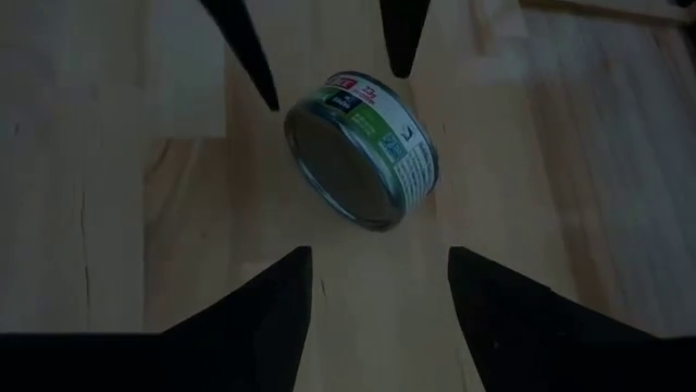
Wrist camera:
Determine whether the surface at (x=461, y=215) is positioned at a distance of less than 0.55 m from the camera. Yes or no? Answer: Yes
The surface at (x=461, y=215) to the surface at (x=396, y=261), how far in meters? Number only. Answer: 0.064
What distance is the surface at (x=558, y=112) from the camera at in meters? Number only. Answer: 0.317
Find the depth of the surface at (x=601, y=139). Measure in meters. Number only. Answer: 0.324
